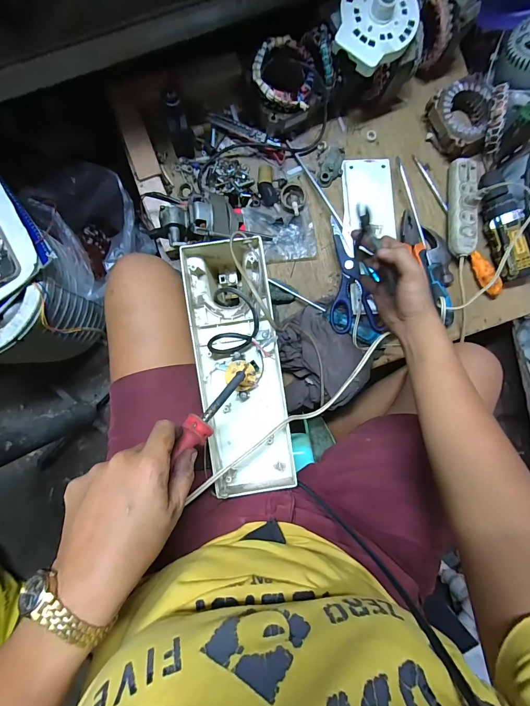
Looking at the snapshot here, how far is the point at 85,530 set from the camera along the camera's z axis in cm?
21.9

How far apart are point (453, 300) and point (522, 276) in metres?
0.119

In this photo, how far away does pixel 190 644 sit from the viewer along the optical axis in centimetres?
19.0

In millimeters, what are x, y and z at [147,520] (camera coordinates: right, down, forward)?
(-84, 121, 233)

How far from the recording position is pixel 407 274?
0.351m

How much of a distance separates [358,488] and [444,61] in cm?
74.4

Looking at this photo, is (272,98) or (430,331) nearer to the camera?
(430,331)

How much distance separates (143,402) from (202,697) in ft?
0.927

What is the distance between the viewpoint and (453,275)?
0.586m

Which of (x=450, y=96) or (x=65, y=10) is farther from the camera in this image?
(x=450, y=96)

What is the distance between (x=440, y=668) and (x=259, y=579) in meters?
0.129

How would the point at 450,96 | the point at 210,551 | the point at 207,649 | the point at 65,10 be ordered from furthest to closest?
the point at 450,96 > the point at 65,10 > the point at 210,551 > the point at 207,649

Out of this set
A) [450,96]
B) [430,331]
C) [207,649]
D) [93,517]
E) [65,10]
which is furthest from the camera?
[450,96]

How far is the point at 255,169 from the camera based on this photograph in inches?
22.81

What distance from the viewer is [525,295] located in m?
0.612

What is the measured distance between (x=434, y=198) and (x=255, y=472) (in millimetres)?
577

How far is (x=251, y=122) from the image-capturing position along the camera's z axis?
558mm

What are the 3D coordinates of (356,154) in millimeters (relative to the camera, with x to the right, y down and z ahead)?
(165, -359, 584)

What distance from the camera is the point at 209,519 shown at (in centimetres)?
35.3

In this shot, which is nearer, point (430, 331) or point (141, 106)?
point (430, 331)

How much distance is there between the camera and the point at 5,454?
50.3 cm

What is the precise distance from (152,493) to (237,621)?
100 millimetres

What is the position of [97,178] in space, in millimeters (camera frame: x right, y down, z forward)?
(-295, -307, 568)
